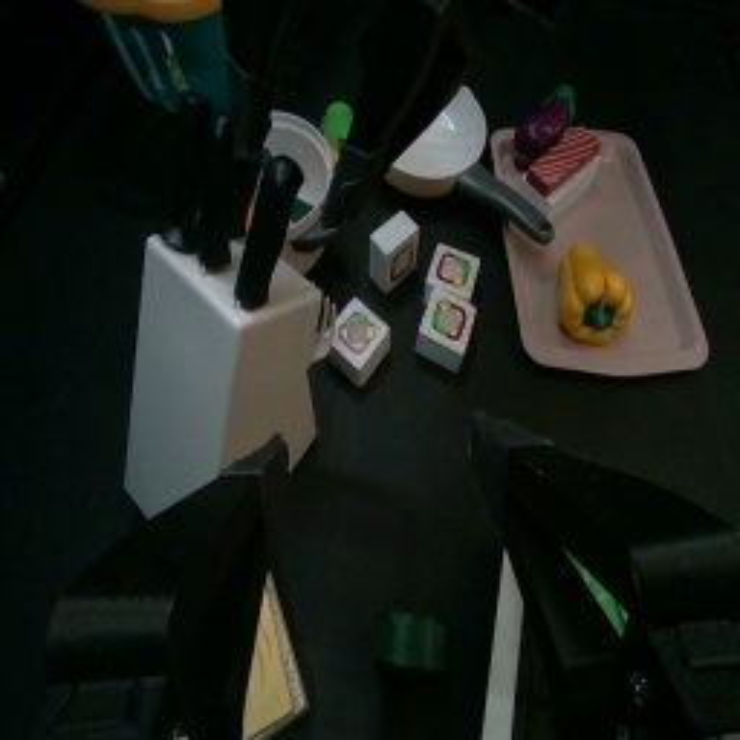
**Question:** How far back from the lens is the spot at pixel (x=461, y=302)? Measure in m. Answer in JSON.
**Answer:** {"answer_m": 0.347}

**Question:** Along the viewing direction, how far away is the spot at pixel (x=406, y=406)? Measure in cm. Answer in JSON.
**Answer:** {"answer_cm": 33.3}

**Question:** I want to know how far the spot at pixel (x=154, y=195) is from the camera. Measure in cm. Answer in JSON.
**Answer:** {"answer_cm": 42.1}

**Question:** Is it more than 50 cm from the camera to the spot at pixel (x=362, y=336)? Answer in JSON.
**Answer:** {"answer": false}

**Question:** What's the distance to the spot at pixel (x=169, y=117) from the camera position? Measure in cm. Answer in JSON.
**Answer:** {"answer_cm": 46.8}

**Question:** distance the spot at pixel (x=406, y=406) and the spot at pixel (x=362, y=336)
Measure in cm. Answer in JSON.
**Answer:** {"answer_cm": 4.9}

